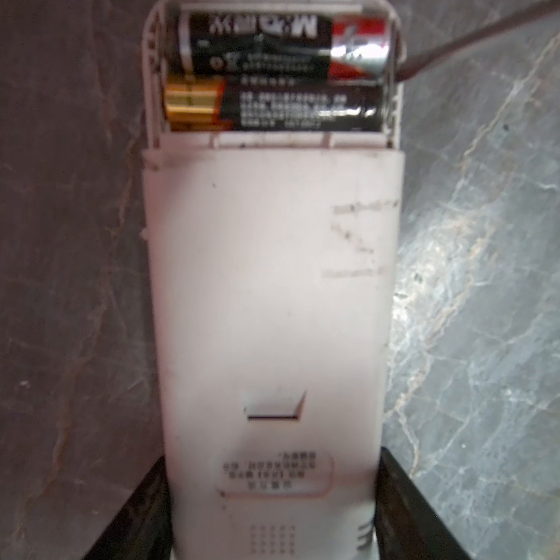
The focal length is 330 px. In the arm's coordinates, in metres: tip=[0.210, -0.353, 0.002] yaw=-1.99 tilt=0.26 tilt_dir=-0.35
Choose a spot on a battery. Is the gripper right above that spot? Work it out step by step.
Battery: pixel (247, 103)
Going straight down, the gripper lands at: (268, 472)
Error right in the picture ≈ -0.004 m
Error up in the picture ≈ 0.088 m
Picture right, in the arm's axes = (cos(yaw), sin(yaw)) = (cos(-1.99), sin(-1.99)) = (-0.407, -0.913)
Picture up, in the arm's axes = (-sin(yaw), cos(yaw)) = (0.913, -0.407)
Move = error right × picture right + error up × picture up = -0.004 × (-0.407, -0.913) + 0.088 × (0.913, -0.407) = (0.082, -0.032) m
Goal = tip + move = (0.210, -0.353) + (0.082, -0.032) = (0.292, -0.385) m
Distance to move = √(0.082² + (-0.032)²) = 0.088 m
Lined up (within 0.02 m)? 0.088 ≥ 0.02, so no
